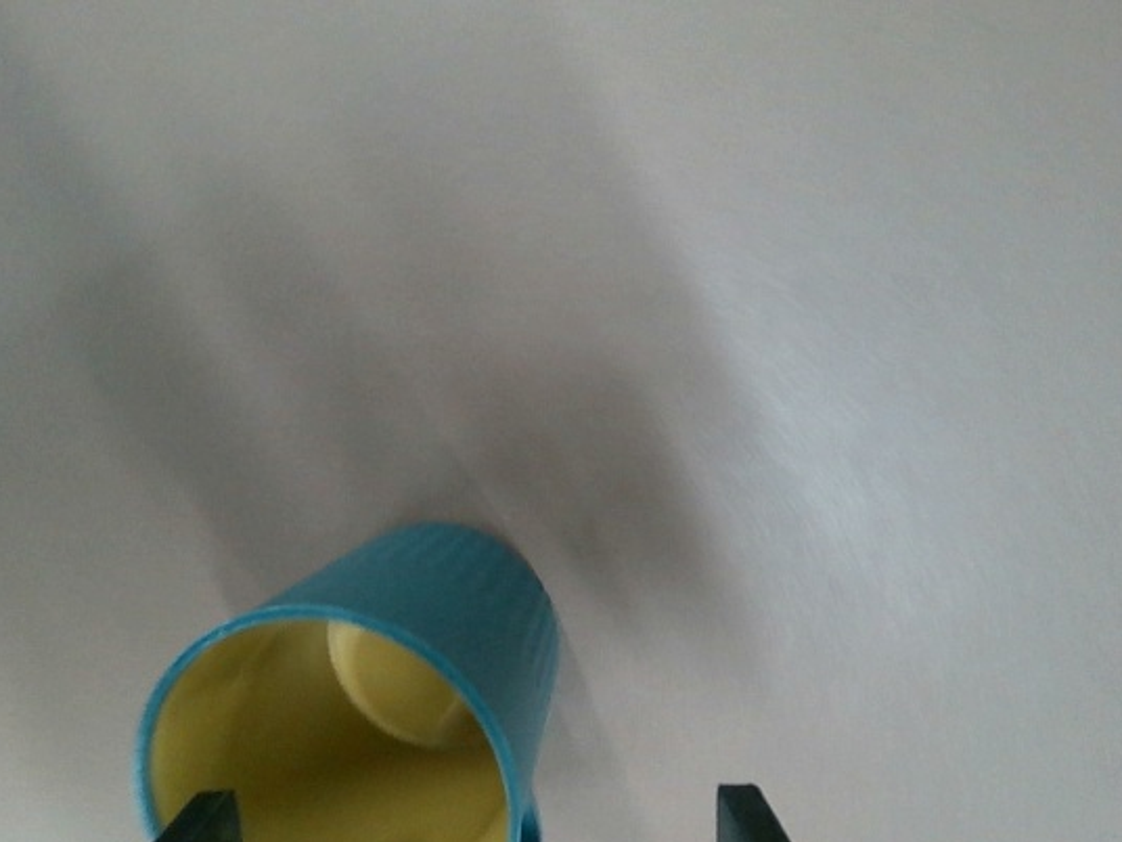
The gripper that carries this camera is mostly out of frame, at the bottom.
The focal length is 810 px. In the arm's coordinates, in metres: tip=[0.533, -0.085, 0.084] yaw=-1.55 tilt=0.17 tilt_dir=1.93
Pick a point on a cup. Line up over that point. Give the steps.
Cup: pixel (367, 711)
Where the gripper would land: (539, 651)
Offset right in the image ~ -0.049 m
Offset up in the image ~ -0.014 m
Image right, in the arm's axes = (cos(yaw), sin(yaw)) = (cos(-1.55), sin(-1.55)) = (0.021, -1.000)
Image up, in the arm's axes = (-sin(yaw), cos(yaw)) = (1.000, 0.021)
Move = offset right * image right + offset up * image up = -0.049 * (0.021, -1.000) + (-0.014) * (1.000, 0.021) = (-0.015, 0.049) m
Goal = tip + move = (0.533, -0.085) + (-0.015, 0.049) = (0.518, -0.036) m
Length of the move = sqrt((-0.015)**2 + 0.049**2) = 0.051 m
Lined up already (within 0.02 m)? 0.051 >= 0.02, so no
